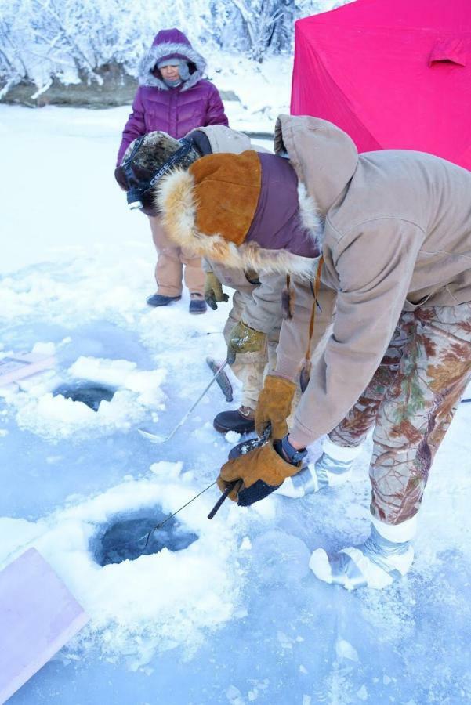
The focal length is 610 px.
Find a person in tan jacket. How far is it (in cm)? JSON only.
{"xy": [375, 312], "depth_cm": 138.3}
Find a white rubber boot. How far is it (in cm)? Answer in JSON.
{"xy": [369, 558], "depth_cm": 188.2}
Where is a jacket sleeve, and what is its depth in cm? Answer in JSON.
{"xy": [357, 322], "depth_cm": 141.0}
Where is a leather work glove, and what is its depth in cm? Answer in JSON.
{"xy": [256, 473], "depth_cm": 168.7}
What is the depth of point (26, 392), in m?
2.650
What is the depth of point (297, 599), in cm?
183.4
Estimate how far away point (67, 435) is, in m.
2.419
